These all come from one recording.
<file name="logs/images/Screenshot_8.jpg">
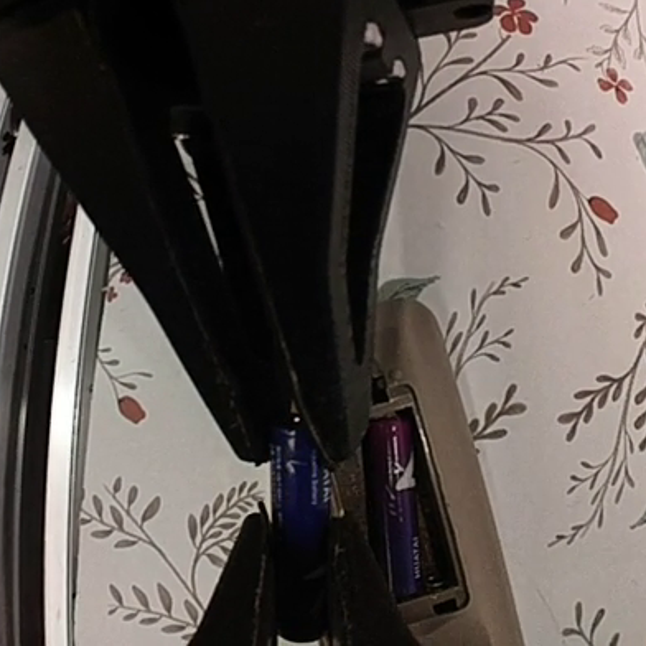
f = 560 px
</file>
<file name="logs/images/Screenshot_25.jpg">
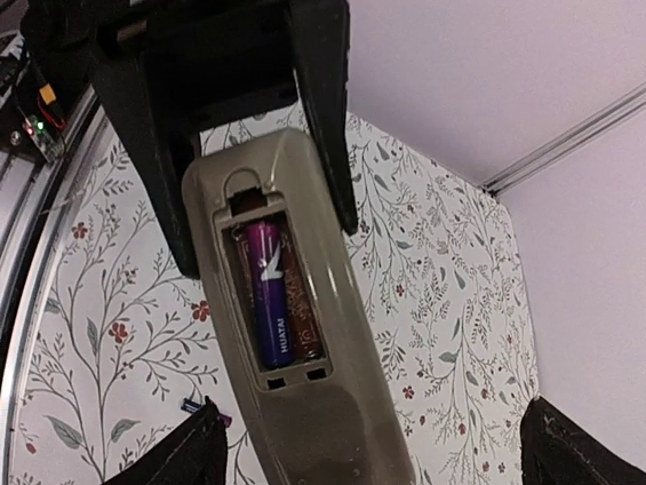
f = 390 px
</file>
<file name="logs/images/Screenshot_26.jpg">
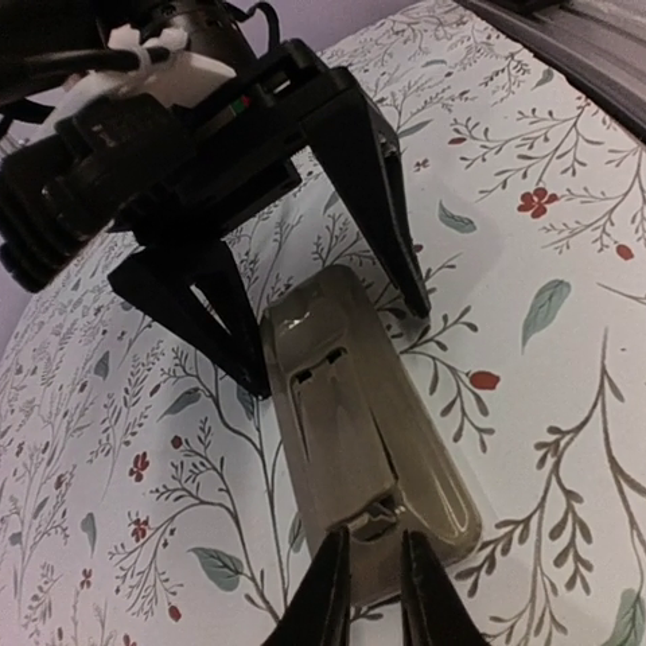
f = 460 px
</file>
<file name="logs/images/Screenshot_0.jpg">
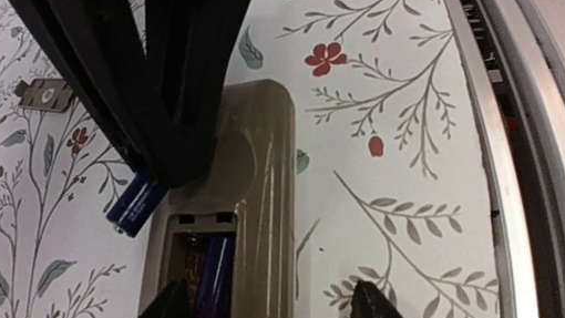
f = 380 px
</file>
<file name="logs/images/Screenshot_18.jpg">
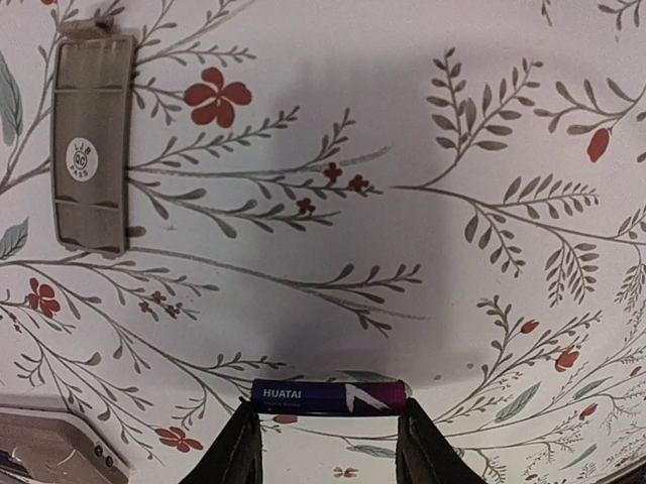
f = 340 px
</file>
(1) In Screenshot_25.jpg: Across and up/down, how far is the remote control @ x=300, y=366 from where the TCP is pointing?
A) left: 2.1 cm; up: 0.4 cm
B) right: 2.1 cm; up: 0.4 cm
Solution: A
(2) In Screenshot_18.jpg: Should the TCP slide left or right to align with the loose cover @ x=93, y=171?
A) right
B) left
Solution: B
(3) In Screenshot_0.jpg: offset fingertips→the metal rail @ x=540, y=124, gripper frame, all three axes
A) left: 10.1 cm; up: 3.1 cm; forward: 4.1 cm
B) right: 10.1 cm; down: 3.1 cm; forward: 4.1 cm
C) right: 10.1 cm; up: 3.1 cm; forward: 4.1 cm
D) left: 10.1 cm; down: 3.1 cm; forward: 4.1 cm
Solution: C
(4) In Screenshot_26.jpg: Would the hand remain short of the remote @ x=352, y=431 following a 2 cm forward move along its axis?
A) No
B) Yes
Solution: B
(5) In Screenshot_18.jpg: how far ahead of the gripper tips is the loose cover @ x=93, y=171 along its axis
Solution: 1.0 cm
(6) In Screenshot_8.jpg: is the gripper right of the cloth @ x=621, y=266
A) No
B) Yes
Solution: A
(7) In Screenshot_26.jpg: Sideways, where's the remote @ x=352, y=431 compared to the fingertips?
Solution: left: 0.7 cm
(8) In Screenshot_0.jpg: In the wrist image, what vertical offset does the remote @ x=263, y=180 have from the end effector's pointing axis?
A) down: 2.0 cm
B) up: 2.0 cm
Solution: B
